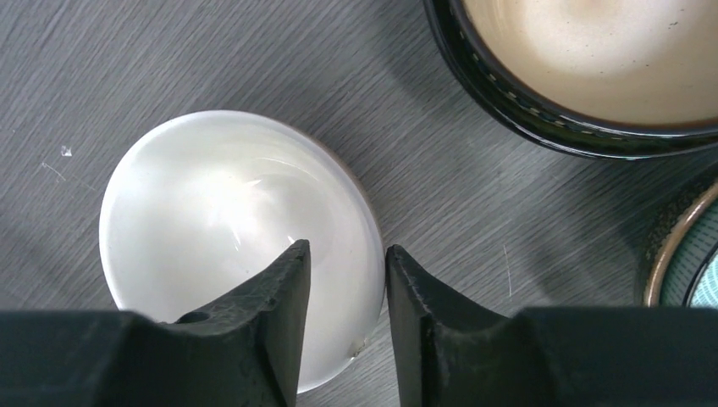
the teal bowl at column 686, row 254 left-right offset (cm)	right: 10.2
